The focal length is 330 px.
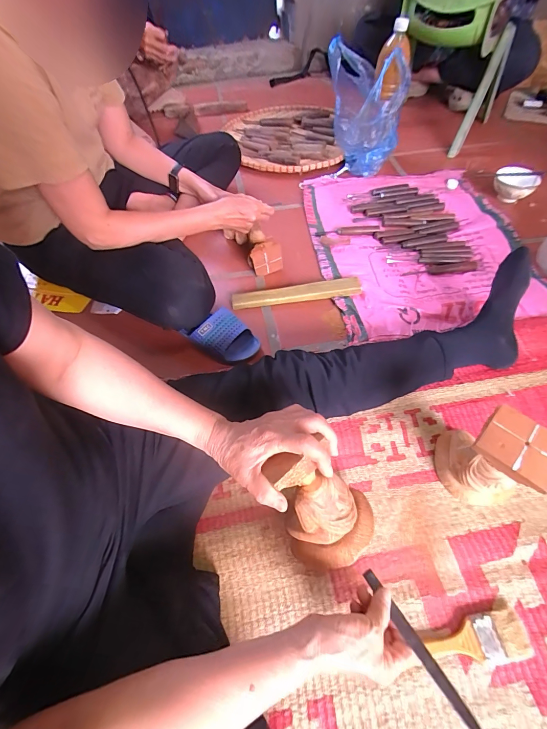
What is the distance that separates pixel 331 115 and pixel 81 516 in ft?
4.403

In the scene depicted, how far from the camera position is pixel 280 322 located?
70.6 cm

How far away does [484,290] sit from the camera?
70.3 cm

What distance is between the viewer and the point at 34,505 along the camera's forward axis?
23.3 cm

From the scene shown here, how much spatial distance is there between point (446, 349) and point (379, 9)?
1238 mm

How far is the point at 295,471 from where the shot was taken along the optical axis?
13.38 inches

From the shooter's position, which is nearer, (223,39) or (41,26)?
(41,26)

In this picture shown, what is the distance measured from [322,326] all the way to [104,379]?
0.447 m

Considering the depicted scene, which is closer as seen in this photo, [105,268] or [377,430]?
[377,430]

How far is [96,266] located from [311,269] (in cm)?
45.4

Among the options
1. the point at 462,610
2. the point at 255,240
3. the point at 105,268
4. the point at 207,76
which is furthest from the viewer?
the point at 207,76

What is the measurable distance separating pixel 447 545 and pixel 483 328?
0.356 m

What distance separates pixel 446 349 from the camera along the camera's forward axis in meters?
0.579

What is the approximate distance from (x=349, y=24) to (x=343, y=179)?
2.178 feet

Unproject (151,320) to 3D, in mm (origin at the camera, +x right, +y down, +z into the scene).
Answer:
(-236, -85, 637)

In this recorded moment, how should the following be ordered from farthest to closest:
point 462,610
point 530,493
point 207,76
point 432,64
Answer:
point 207,76 → point 432,64 → point 530,493 → point 462,610

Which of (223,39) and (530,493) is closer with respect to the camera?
(530,493)

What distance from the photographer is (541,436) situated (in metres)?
0.366

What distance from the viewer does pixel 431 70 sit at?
3.760ft

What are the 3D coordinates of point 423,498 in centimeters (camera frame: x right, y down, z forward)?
(22.4, 20.1, 49.5)

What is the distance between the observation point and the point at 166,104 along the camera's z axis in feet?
4.123

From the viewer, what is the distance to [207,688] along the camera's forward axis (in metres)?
0.277

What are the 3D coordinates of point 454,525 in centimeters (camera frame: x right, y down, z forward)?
(25.8, 23.0, 47.2)
